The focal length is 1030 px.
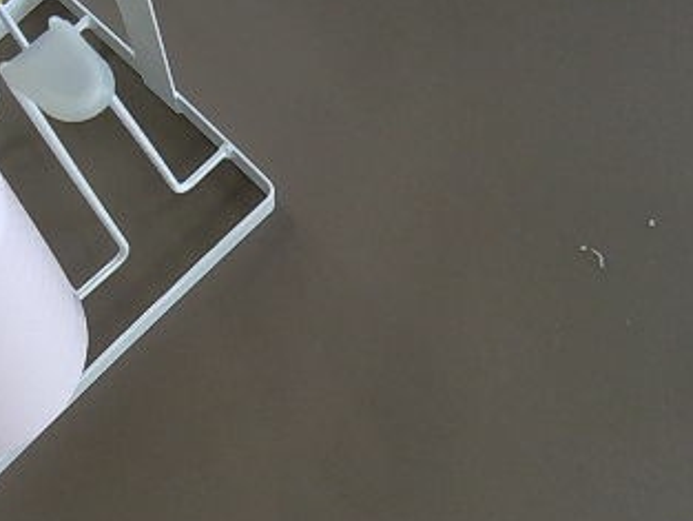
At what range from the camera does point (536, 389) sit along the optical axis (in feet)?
1.29

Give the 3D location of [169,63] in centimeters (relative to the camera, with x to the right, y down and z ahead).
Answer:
(-7.2, -7.9, 42.1)

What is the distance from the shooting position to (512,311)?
1.314 ft

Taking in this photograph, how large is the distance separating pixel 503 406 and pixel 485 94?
0.13 m

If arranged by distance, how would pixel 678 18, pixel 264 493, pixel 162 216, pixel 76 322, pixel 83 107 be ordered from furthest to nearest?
pixel 678 18 → pixel 162 216 → pixel 264 493 → pixel 76 322 → pixel 83 107

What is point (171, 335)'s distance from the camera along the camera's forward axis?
0.39 meters

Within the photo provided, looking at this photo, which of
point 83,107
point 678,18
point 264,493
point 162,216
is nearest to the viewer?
point 83,107

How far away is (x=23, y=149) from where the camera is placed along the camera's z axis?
40.5cm

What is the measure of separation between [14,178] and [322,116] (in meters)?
0.12

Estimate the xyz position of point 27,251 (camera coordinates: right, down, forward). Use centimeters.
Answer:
(-8.0, -0.2, 25.6)

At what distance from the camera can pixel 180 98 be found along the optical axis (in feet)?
1.33

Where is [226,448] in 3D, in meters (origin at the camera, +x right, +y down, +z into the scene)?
(-0.045, 0.070, 0.379)

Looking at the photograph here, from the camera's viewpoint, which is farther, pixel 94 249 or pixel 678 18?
pixel 678 18

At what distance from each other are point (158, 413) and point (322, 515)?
2.84 inches

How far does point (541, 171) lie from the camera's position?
1.369ft

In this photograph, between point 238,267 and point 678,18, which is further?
point 678,18

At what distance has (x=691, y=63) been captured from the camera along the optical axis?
434mm

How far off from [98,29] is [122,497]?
0.19 m

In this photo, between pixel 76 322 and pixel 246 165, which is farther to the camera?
pixel 246 165

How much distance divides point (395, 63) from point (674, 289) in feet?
0.47

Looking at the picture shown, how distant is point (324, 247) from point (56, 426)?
0.12m

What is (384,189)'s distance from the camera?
41.2cm

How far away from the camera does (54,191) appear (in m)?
0.40
